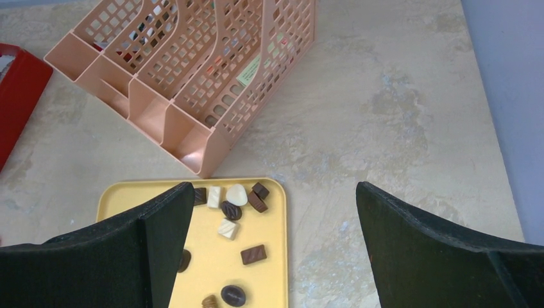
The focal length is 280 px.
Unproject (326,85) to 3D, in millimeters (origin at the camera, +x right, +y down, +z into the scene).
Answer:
(84, -126, 480)

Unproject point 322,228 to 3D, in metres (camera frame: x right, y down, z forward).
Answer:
(0.067, 0.105, 0.416)

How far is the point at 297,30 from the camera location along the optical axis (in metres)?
0.423

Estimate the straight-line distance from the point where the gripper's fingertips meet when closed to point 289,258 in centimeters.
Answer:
29.1

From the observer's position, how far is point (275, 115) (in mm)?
475

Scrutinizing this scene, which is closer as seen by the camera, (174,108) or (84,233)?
(84,233)

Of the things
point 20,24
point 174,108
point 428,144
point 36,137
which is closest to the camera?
point 174,108

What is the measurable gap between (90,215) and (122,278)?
469 mm

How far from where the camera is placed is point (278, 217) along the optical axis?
0.424 metres

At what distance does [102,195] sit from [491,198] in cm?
60.3

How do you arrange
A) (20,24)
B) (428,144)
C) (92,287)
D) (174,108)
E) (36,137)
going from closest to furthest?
(92,287), (174,108), (428,144), (36,137), (20,24)

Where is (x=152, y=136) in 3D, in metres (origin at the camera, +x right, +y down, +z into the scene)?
(-0.207, -0.037, 0.460)

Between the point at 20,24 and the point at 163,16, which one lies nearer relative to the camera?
the point at 163,16

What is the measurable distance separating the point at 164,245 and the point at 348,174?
1.182 ft

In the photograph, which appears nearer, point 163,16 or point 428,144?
point 428,144

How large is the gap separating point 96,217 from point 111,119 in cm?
17.8

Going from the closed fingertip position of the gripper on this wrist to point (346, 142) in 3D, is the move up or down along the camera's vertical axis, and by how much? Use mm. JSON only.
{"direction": "up", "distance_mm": 42}

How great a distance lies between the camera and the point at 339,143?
45.0 cm

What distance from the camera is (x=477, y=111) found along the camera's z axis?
0.440 metres

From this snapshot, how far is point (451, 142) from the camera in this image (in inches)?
16.97

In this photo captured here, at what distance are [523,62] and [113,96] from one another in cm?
65.6

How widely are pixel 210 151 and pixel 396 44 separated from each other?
1.220 ft

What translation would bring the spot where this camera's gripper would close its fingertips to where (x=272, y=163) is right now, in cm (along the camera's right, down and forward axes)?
(-0.5, -0.8, 30.2)

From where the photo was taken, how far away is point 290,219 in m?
0.424

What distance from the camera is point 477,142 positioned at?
427mm

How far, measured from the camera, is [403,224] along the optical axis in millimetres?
94

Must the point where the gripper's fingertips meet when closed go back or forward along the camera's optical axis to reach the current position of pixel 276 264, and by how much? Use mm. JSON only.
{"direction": "forward", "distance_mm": 256}
